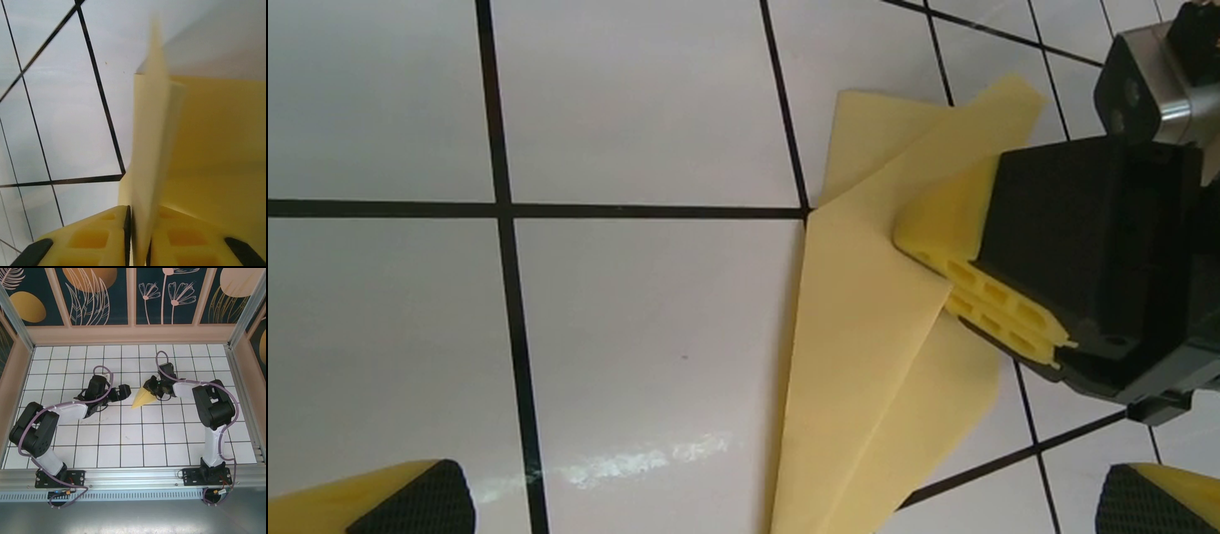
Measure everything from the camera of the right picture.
**How big is the sideways gap from the hand to the plane at x=869, y=401, and which way? I need it in cm.**
2.9 cm right

**Along the approach direction, how far must the gripper still advance to reach the plane at x=869, y=401? I need it in cm.**
roughly 10.3 cm

